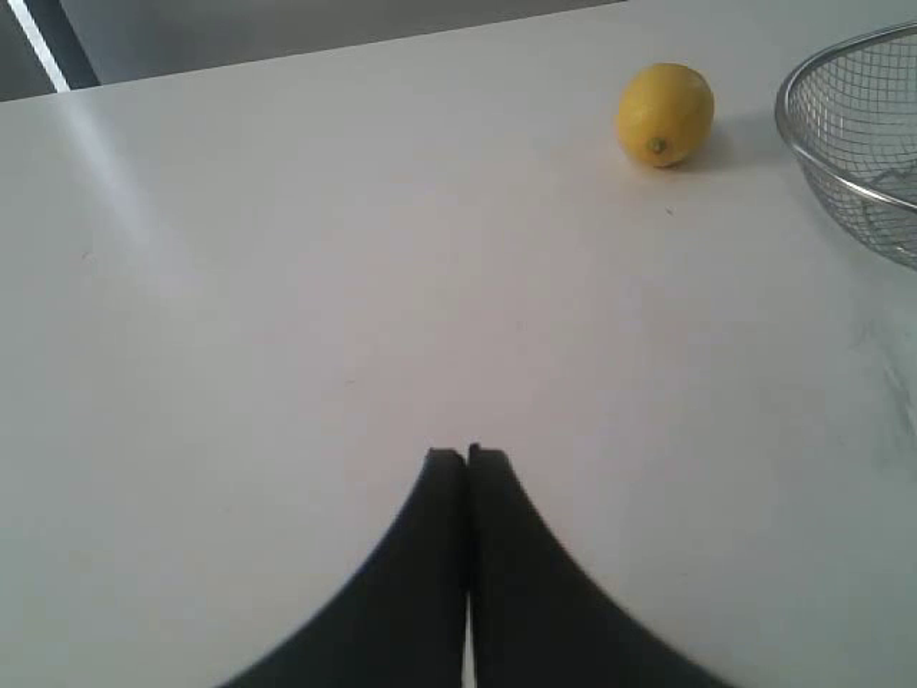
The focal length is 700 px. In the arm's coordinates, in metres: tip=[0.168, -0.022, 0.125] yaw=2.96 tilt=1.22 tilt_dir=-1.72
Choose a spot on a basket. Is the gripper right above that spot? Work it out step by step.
Basket: pixel (867, 129)
Going straight down, the gripper lands: below the image
Gap right in the image ≈ 0.221 m
Gap up in the image ≈ 0.301 m
Image right, in the arm's axes = (cos(yaw), sin(yaw)) = (cos(2.96), sin(2.96)) = (-0.984, 0.181)
Image up, in the arm's axes = (-sin(yaw), cos(yaw)) = (-0.181, -0.984)
Move = gap right · image right + gap up · image up = 0.221 · (-0.984, 0.181) + 0.301 · (-0.181, -0.984) = (-0.272, -0.256) m
New position = tip + move = (0.168, -0.022) + (-0.272, -0.256) = (-0.104, -0.278) m
Distance to move = √((-0.272)² + (-0.256)²) = 0.374 m
Lined up (within 0.02 m)? 0.374 ≥ 0.02, so no
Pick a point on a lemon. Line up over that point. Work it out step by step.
Lemon: pixel (665, 115)
Going straight down, the gripper lands: below the image
Gap right in the image ≈ 0.109 m
Gap up in the image ≈ 0.307 m
Image right, in the arm's axes = (cos(yaw), sin(yaw)) = (cos(2.96), sin(2.96)) = (-0.984, 0.181)
Image up, in the arm's axes = (-sin(yaw), cos(yaw)) = (-0.181, -0.984)
Move = gap right · image right + gap up · image up = 0.109 · (-0.984, 0.181) + 0.307 · (-0.181, -0.984) = (-0.163, -0.282) m
New position = tip + move = (0.168, -0.022) + (-0.163, -0.282) = (0.005, -0.304) m
Distance to move = √((-0.163)² + (-0.282)²) = 0.326 m
Lined up before the move (within 0.02 m)? 0.326 ≥ 0.02, so no
